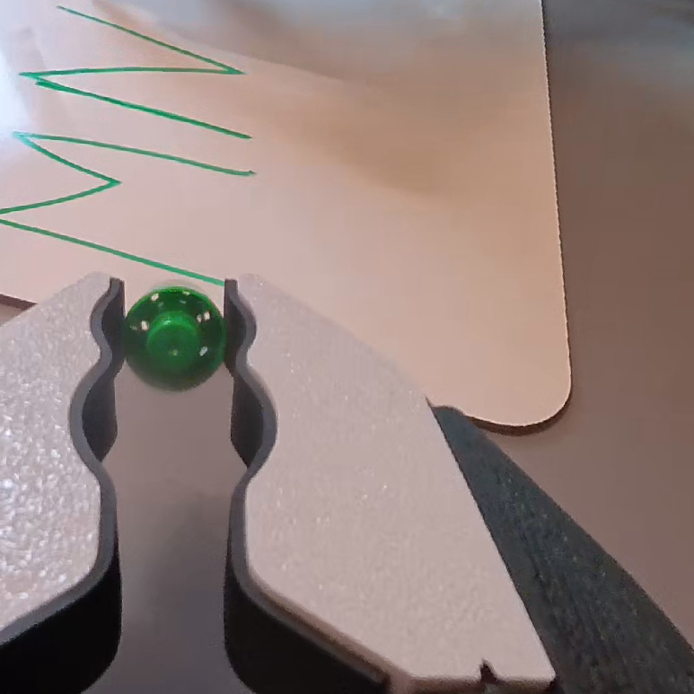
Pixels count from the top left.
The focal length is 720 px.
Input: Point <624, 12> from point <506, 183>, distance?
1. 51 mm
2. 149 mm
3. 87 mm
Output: 2.
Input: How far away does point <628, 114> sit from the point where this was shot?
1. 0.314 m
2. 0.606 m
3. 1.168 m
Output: 1.
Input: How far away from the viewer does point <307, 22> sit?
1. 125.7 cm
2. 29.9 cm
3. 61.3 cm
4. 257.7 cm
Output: 2.
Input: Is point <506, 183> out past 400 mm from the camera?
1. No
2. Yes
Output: 1.
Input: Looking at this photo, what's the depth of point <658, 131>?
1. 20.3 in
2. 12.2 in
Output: 2.
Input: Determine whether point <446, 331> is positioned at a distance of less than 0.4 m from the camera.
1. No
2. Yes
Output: 2.
